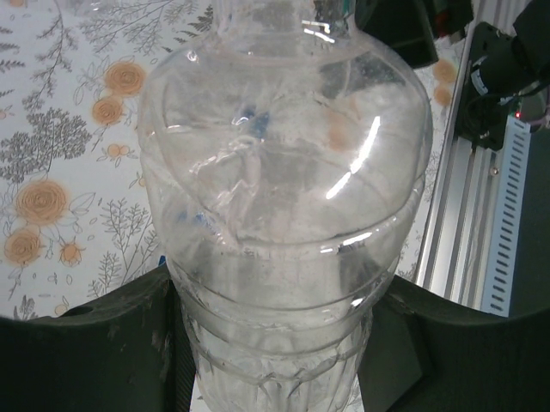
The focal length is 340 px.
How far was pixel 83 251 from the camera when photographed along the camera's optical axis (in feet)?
0.988

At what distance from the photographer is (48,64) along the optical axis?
33.0 cm

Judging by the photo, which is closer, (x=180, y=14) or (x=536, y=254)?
(x=180, y=14)

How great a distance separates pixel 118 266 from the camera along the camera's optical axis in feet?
1.003

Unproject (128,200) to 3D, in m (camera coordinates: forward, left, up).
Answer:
(0.321, 0.137, 0.006)

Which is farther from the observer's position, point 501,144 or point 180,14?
point 501,144

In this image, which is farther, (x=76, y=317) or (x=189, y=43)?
(x=189, y=43)

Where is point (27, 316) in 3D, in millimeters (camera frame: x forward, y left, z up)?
(280, 205, -92)

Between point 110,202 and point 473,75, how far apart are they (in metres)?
0.482

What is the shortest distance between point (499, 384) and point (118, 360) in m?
0.062

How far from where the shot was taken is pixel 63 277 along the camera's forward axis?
292mm

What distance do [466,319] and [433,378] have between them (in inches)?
0.57

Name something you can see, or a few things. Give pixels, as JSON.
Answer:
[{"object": "clear bottle", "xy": [284, 172]}]

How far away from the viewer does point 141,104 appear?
34.2cm

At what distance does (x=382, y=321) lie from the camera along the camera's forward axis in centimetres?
8.3

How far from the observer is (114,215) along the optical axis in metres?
0.314

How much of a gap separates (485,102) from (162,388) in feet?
1.697

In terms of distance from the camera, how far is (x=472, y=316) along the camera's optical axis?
71 millimetres
